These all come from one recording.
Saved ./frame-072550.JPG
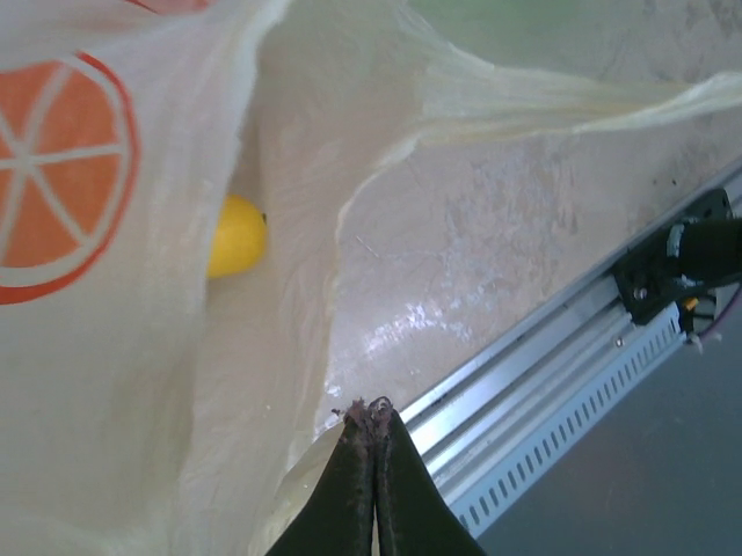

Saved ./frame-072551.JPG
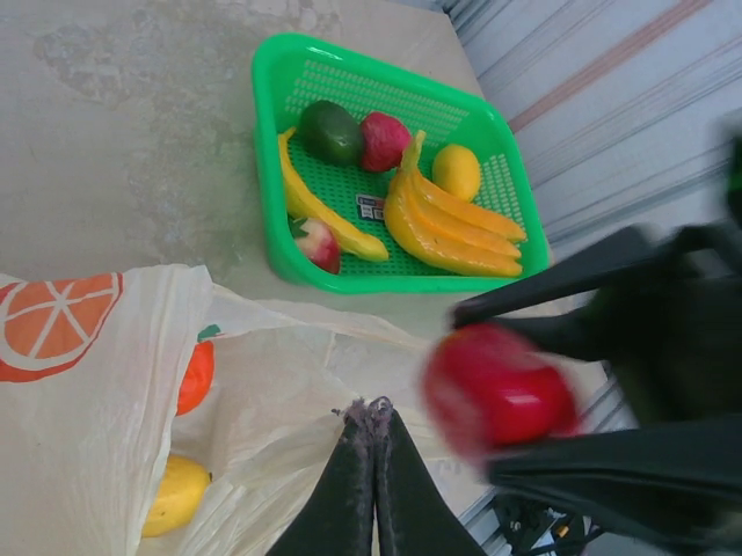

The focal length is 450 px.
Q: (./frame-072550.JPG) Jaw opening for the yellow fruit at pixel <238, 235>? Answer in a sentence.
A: The real width of the yellow fruit at pixel <238, 235> is roughly 29mm.
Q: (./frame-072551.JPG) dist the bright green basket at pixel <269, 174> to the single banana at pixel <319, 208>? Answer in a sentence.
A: The vector from the bright green basket at pixel <269, 174> to the single banana at pixel <319, 208> has a length of 92mm.
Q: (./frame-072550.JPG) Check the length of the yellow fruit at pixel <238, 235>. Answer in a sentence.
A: Judging from the image, the yellow fruit at pixel <238, 235> is about 41mm long.
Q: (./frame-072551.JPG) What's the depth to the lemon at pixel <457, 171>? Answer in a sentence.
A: The camera is separated from the lemon at pixel <457, 171> by 593mm.
